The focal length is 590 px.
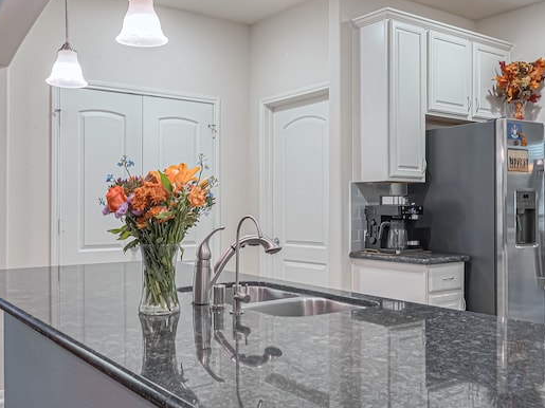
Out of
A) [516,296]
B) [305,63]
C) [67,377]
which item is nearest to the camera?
[67,377]

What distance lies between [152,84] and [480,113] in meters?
2.47

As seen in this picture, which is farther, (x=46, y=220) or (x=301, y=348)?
(x=46, y=220)

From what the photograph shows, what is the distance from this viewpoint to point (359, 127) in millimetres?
4011

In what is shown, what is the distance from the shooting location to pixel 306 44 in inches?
172

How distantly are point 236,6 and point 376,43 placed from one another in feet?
4.05

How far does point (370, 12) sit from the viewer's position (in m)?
4.14

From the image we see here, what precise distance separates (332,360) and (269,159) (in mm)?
3676

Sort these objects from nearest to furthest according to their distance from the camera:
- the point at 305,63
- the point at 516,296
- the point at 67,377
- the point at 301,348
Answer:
the point at 301,348 → the point at 67,377 → the point at 516,296 → the point at 305,63

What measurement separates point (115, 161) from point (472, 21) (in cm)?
307

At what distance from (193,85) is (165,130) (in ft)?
1.43

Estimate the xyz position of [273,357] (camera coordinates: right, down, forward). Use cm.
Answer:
(0, 33, 124)

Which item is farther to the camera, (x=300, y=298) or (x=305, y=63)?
(x=305, y=63)

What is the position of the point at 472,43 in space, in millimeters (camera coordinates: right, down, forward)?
(1455, -1166, 4252)

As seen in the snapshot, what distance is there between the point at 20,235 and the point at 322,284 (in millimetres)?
2125

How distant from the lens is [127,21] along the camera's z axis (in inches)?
88.1

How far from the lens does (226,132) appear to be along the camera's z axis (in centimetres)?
484

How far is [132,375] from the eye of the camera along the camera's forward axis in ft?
3.75

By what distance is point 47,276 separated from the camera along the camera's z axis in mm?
2540

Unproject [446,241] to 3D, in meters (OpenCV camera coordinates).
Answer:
(1.16, 0.25, 3.92)

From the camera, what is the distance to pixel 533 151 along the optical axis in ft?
12.4

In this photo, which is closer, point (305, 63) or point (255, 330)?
point (255, 330)

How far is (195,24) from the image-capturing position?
4.63 meters
